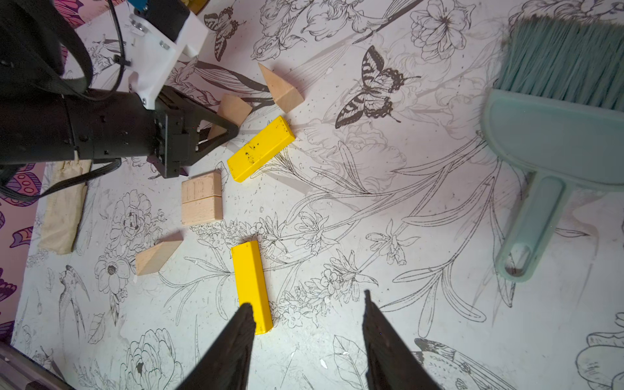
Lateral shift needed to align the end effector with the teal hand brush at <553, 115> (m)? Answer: Right 0.19 m.
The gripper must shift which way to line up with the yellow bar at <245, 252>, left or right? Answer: Left.
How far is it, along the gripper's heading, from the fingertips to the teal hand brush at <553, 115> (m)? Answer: 0.11 m.
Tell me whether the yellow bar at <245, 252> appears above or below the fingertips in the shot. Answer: Above.
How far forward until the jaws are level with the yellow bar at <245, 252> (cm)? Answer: 13 cm.
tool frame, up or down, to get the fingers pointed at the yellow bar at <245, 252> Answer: Down.
